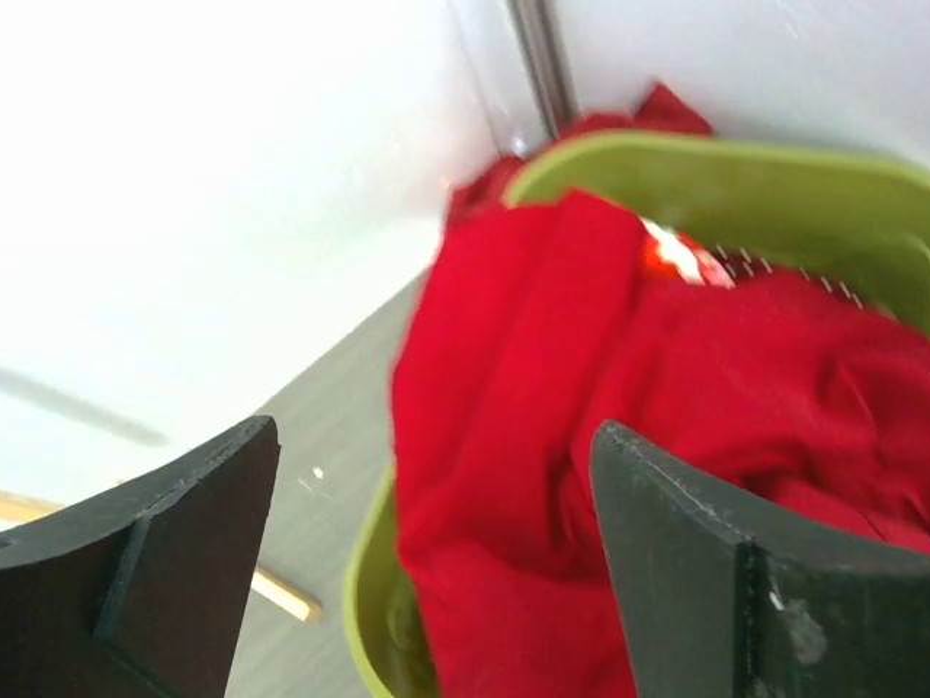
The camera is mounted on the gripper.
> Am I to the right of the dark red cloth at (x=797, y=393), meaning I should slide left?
no
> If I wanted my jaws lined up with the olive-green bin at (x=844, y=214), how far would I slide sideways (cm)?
right by 25.4 centimeters
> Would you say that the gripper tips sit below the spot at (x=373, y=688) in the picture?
no
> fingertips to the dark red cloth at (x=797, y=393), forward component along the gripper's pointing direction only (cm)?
10.9 centimeters
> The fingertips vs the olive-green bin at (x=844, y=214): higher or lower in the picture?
lower
